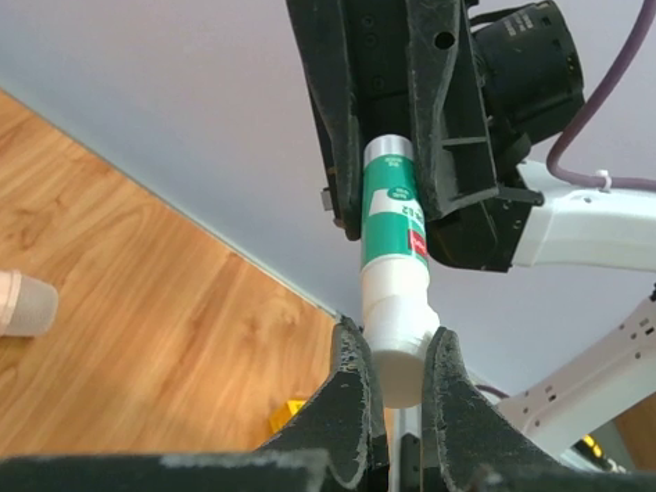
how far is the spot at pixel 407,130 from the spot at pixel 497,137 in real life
11.0 cm.
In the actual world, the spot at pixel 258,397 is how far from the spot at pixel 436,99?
45.4 cm.
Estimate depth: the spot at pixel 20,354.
48.3 cm.
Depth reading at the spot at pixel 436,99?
20.9 cm.
